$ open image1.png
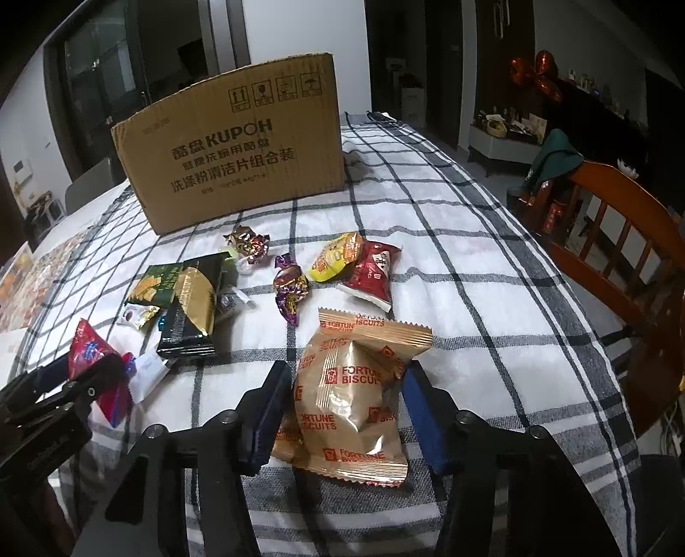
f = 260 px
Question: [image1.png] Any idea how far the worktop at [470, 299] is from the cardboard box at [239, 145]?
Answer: around 9.4 in

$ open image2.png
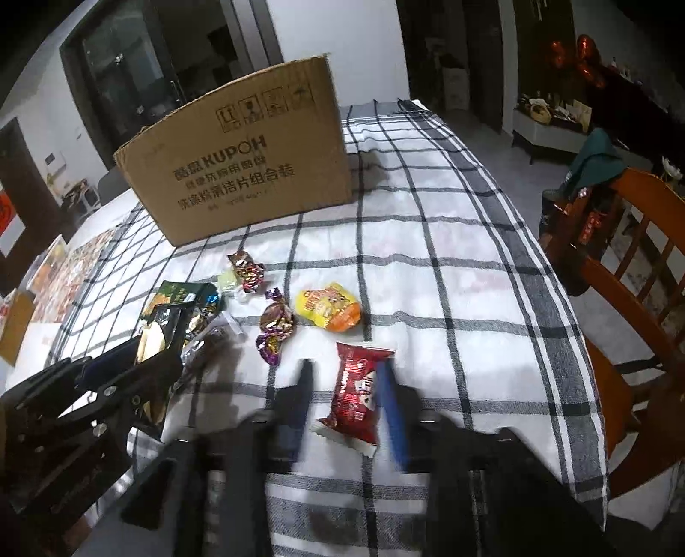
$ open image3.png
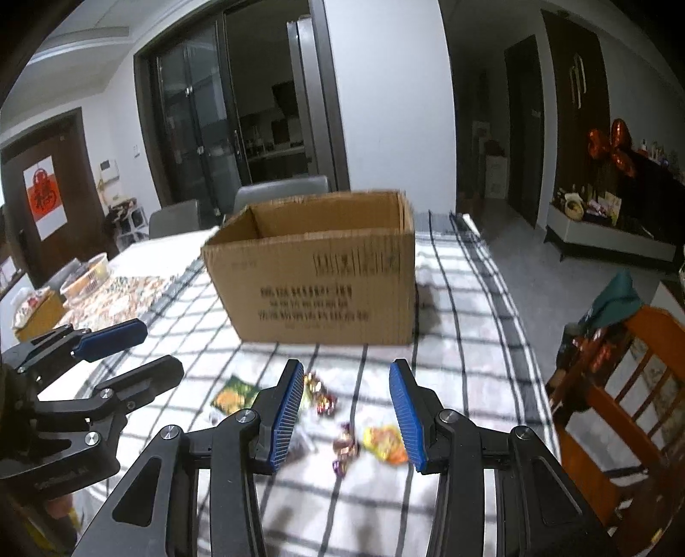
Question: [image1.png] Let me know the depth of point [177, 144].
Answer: around 7.3 in

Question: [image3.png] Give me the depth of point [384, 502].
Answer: around 6.8 in

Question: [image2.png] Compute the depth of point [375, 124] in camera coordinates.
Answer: around 16.5 in

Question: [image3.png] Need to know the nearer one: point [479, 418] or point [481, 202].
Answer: point [479, 418]

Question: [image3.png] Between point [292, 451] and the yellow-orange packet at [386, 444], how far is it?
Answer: around 3.6 in

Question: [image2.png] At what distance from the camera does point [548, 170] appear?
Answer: around 58.3 in

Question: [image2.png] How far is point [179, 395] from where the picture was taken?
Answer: around 6.4 in

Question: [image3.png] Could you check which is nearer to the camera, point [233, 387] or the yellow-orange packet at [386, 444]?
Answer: the yellow-orange packet at [386, 444]

